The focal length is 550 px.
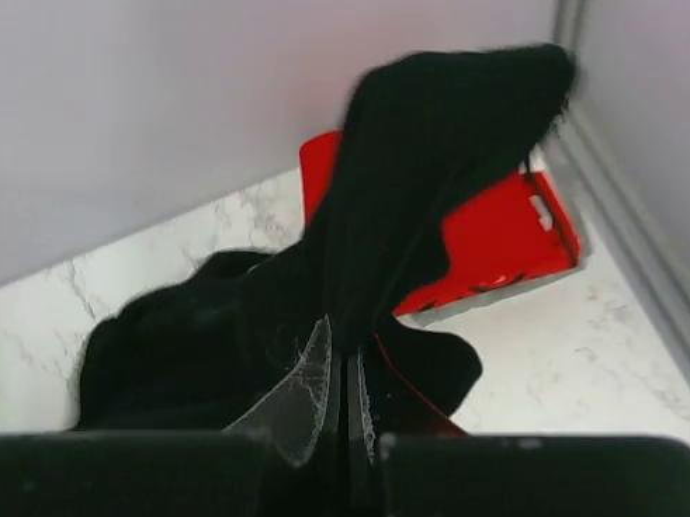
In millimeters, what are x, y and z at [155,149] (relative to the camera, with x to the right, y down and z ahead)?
(-210, -121, 611)

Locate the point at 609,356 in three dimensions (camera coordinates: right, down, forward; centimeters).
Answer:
(26.0, 9.6, 53.3)

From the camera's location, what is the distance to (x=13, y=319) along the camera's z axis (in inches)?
28.26

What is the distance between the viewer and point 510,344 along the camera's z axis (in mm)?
560

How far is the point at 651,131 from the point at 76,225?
26.03 inches

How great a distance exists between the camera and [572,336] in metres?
0.549

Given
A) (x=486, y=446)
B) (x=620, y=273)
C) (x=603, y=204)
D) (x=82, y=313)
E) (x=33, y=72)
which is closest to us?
(x=486, y=446)

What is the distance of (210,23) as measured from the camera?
1.626 feet

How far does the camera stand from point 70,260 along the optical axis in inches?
28.92

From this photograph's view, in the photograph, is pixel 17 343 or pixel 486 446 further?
pixel 17 343

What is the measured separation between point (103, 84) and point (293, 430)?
0.529 meters

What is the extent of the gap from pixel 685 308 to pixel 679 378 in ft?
0.241

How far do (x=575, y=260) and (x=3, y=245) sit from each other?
66.0cm

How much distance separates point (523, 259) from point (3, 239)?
0.603m

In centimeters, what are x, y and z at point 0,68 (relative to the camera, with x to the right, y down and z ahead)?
(-29.8, -16.5, 47.5)

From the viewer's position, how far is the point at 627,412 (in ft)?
1.671

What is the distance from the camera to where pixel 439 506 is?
1.24 inches

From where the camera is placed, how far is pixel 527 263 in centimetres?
52.3

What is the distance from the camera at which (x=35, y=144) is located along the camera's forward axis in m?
0.557

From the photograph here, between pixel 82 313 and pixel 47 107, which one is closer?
pixel 47 107

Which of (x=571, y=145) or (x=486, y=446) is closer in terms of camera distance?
(x=486, y=446)

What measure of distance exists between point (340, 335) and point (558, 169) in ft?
1.900

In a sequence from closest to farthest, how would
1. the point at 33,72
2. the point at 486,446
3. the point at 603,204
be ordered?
the point at 486,446
the point at 33,72
the point at 603,204
